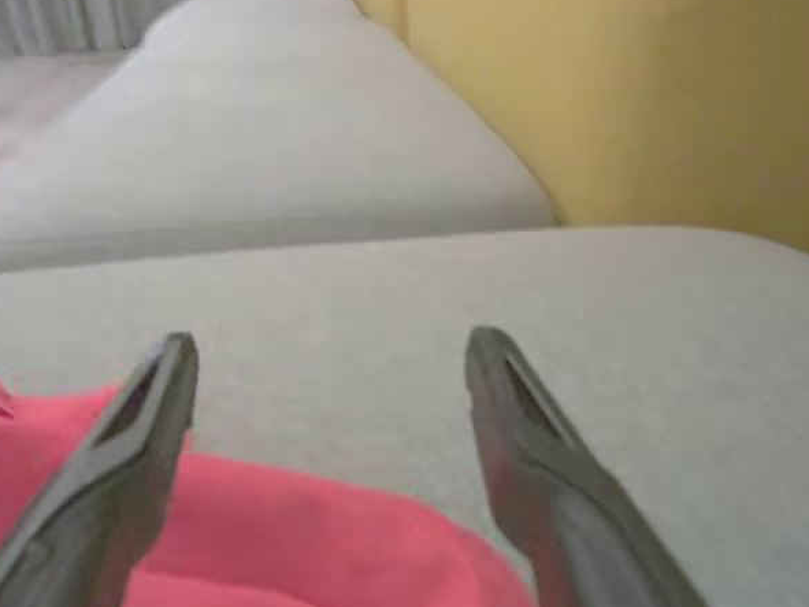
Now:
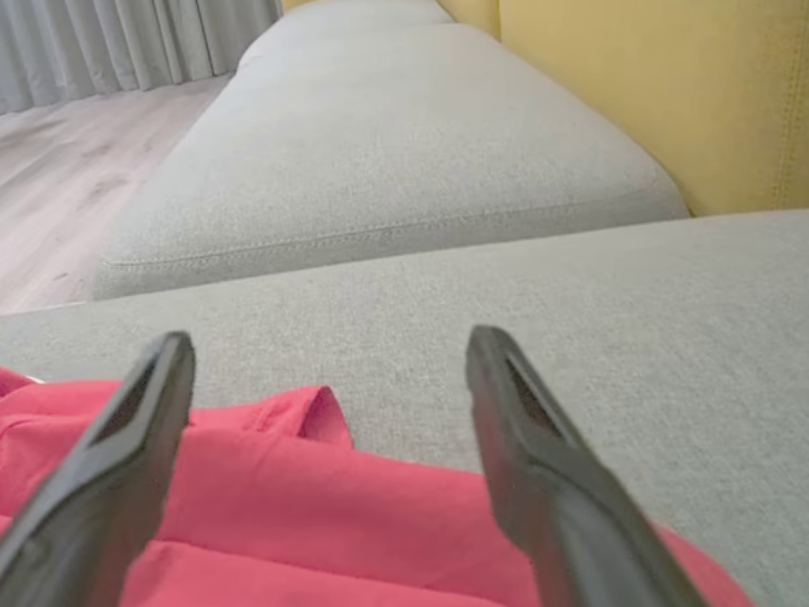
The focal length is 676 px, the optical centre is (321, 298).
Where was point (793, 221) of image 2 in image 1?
[637, 237]
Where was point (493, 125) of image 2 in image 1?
[382, 124]
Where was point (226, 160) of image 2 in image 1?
[112, 138]
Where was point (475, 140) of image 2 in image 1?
[362, 138]
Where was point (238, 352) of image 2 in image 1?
[92, 339]
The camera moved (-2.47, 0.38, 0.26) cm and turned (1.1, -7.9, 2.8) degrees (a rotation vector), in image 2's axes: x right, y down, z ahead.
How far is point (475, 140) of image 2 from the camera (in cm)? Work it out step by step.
In image 1: (362, 138)
Lens distortion: small
Corrected for the turn = (362, 138) rotated by (-1.1, 7.9, -2.8) degrees = (449, 145)
Parallax in x = 449 - 475 = -26 px
Pixels from centre = 449 - 321 = 128 px
Depth = (focal length × move right - pixels from centre × move ahead) / parallax = (676 × (-2.47) - 128 × 0.26) / (-26) = (-1669.72 - 33.28) / (-26) = -1703 / (-26) = 65.5 cm
